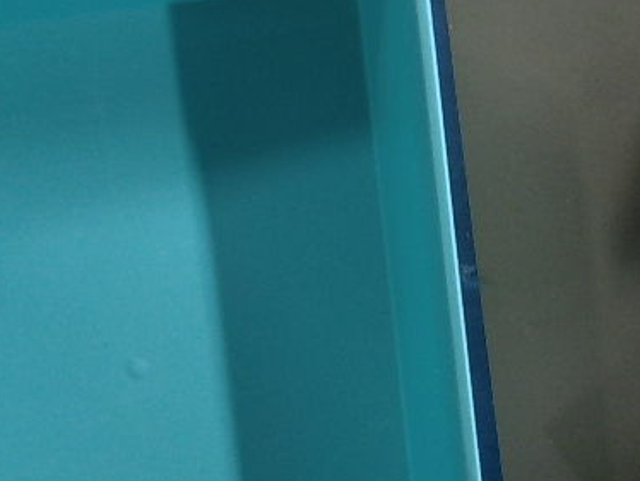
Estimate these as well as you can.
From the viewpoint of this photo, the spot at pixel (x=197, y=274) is 337 mm away.
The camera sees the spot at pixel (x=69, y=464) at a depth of 339 mm.
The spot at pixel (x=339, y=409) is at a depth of 341 mm.
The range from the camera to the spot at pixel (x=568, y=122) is 337 mm.
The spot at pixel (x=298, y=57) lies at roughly 333 mm from the camera.
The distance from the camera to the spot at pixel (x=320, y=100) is 334 mm.
